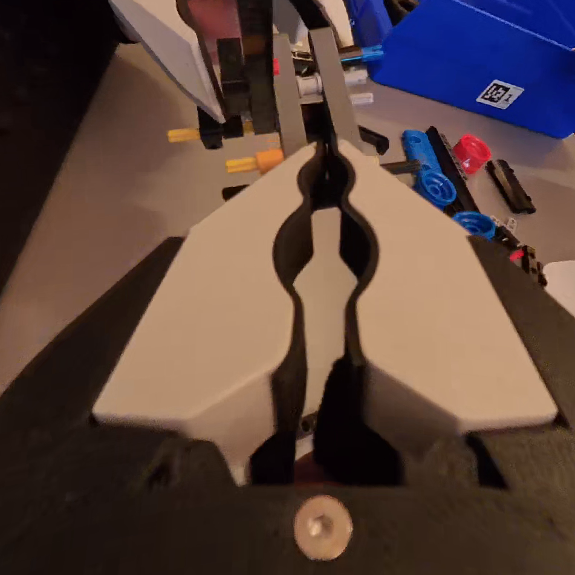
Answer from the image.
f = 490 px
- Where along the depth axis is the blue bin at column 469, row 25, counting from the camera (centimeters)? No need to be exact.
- 36 cm
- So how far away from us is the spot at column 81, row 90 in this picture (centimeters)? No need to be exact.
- 28 cm
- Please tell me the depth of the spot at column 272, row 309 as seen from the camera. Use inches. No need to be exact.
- 3 in
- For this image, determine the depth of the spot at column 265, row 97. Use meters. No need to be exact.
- 0.15 m
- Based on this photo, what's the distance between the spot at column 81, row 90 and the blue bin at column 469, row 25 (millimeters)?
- 304 mm
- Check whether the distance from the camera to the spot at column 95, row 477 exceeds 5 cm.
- yes
